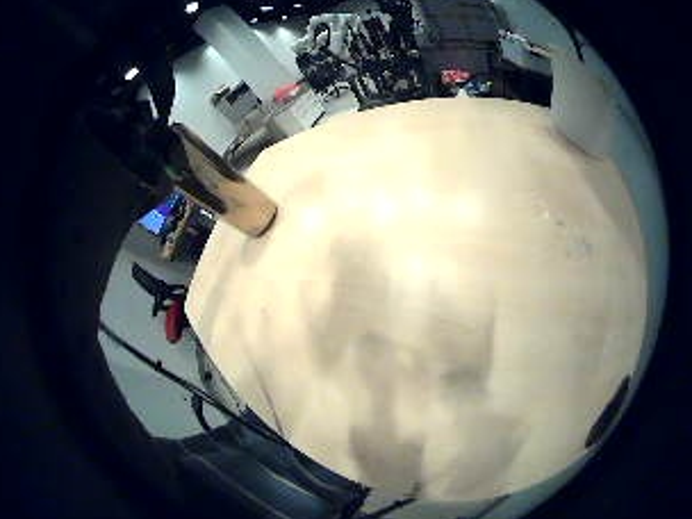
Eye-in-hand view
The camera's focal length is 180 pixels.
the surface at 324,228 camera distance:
30.6 cm
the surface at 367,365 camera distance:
18.1 cm
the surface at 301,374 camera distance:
21.4 cm
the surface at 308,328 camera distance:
23.9 cm
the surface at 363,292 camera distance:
22.1 cm
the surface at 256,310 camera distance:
31.2 cm
